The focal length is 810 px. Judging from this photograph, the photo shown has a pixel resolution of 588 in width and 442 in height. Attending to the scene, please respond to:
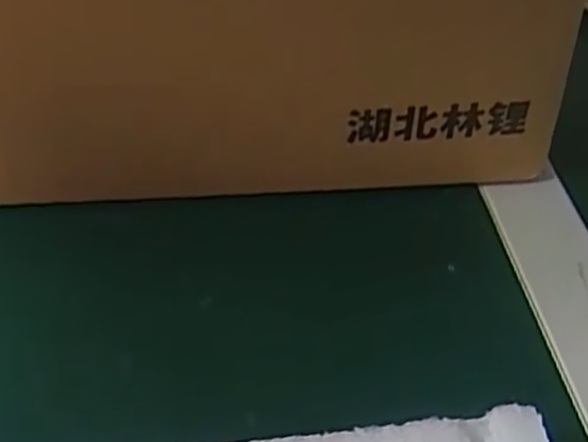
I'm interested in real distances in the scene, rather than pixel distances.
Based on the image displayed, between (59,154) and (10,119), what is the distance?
23 mm

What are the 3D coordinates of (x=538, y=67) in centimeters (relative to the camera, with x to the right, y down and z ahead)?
(10.2, -6.4, 33.5)

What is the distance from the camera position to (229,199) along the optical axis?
0.37 m

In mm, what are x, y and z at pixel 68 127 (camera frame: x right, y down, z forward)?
(-92, -38, 342)

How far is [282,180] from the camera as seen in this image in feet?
1.20

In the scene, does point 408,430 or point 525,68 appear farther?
point 525,68

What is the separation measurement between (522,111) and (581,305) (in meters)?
0.09

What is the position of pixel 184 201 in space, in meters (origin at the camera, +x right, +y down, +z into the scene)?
(-0.048, -0.008, 0.366)

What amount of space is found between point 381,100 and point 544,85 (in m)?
0.07

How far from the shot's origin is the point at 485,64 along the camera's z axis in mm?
331

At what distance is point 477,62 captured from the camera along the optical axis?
1.083ft

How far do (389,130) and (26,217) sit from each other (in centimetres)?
16.2

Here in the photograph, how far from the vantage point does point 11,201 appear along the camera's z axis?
36.1cm

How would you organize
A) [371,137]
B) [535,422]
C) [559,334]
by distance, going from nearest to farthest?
[535,422] < [559,334] < [371,137]

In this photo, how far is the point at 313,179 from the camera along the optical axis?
36.5cm

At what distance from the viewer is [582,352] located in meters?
0.30

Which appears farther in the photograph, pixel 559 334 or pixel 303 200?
pixel 303 200

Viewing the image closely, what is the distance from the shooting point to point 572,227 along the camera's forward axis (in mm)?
358

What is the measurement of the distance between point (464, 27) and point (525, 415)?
152 mm

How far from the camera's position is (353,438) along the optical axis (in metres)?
0.26

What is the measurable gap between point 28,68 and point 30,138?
0.03 m

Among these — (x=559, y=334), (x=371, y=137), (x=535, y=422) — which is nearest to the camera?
(x=535, y=422)

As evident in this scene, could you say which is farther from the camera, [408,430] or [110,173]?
[110,173]
